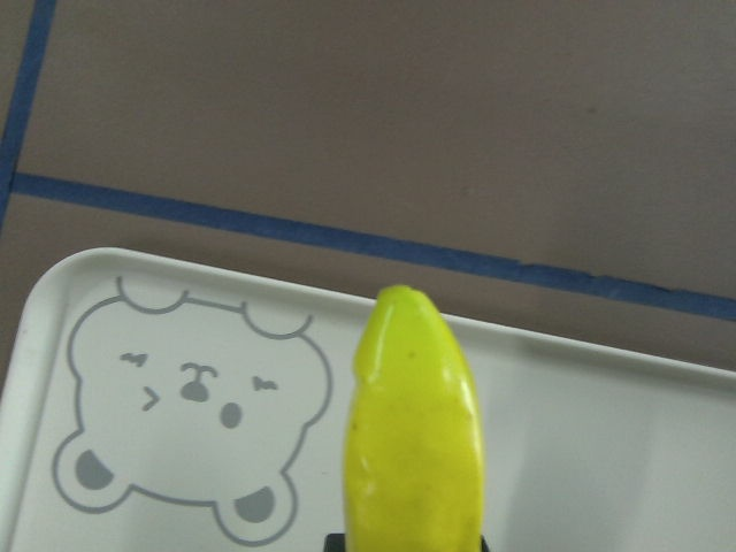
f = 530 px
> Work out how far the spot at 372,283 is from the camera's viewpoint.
It's roughly 23.6cm from the lens.
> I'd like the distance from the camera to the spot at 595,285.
Depth: 23.7cm.
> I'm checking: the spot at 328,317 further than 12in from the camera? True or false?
False.
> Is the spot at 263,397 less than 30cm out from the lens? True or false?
True.
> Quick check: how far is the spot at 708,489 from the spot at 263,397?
Roughly 19.3cm.
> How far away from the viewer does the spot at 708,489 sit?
22.6cm from the camera.
